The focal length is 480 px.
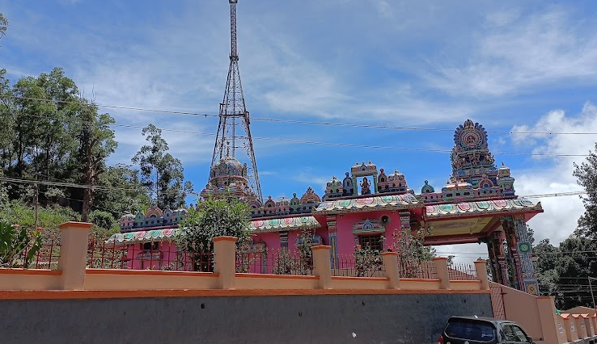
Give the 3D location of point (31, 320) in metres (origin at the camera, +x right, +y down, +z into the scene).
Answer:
(-3.38, 1.89, 6.02)

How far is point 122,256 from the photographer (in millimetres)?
8640

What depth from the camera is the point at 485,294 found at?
16.5 metres

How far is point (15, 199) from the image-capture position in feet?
117

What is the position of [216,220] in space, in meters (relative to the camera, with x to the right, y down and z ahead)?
(-2.56, 1.52, 14.88)

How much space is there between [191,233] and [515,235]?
46.0ft

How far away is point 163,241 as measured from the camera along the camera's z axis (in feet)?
77.6

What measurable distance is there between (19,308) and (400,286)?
9333 millimetres

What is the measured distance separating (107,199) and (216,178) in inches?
748

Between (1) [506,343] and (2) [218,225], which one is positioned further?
(2) [218,225]

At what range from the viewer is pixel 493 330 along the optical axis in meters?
10.3

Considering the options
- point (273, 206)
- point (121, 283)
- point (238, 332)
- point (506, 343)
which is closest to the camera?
point (121, 283)

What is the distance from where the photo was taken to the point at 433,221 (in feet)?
74.5

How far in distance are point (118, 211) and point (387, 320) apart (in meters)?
36.2

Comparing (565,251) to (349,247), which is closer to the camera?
(349,247)

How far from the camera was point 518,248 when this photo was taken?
20.3m

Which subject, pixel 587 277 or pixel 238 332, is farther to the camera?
pixel 587 277

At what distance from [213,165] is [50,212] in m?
13.3

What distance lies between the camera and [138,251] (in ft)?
82.4

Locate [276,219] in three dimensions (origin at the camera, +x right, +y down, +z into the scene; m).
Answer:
(-1.09, 2.32, 23.44)

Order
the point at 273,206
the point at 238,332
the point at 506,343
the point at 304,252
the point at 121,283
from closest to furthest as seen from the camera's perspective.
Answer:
the point at 121,283 < the point at 238,332 < the point at 506,343 < the point at 304,252 < the point at 273,206

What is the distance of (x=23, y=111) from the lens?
39078 mm

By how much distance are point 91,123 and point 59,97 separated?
4.01 metres
